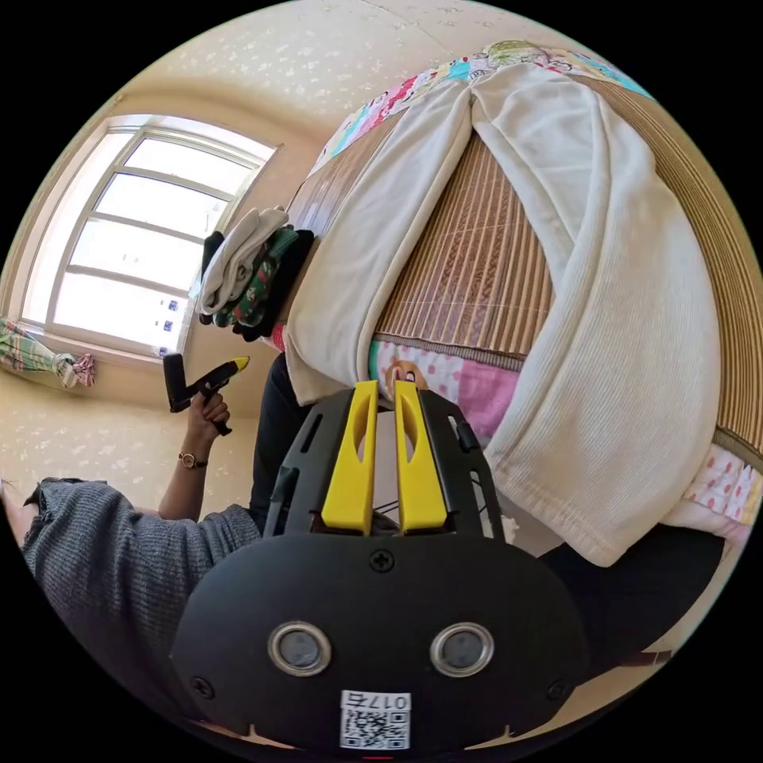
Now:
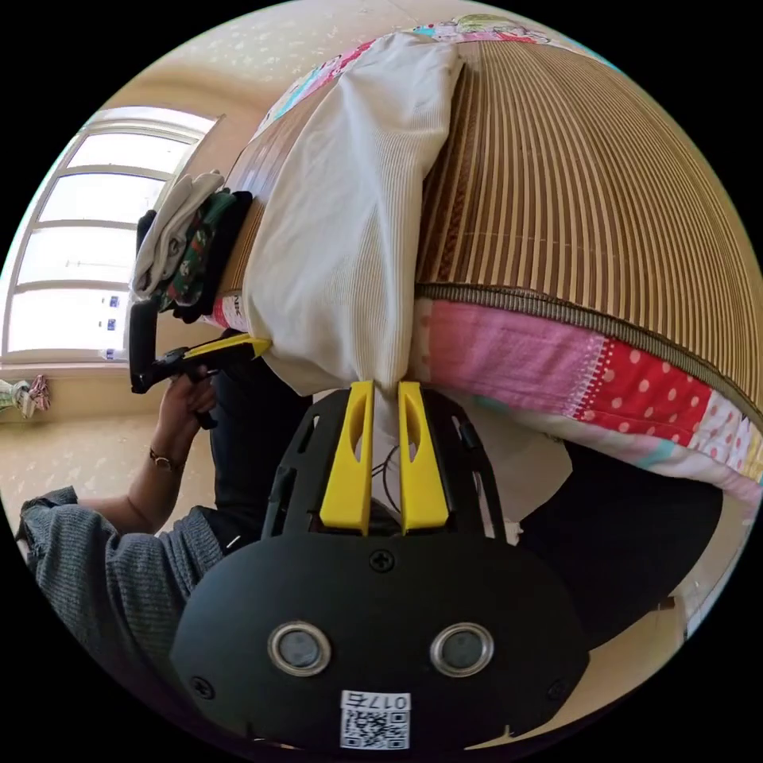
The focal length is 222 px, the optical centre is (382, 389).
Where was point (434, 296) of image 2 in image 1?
[464, 356]
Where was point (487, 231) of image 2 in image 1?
[511, 303]
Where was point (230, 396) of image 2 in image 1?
[281, 413]
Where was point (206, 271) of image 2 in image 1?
[268, 298]
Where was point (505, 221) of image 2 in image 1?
[526, 294]
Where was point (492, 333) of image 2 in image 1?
[507, 390]
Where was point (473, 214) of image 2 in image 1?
[501, 286]
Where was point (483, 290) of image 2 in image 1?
[502, 355]
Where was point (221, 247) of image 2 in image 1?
[284, 279]
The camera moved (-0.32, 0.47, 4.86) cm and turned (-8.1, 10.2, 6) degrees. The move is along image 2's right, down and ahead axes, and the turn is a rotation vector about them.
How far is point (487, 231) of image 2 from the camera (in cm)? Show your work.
Same point in image 1: (511, 303)
Lens distortion: too large to triangulate
Depth ≈ 13.5 cm
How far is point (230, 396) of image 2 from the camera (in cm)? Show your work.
Same point in image 1: (281, 413)
Lens distortion: too large to triangulate
Depth ≈ 38.0 cm
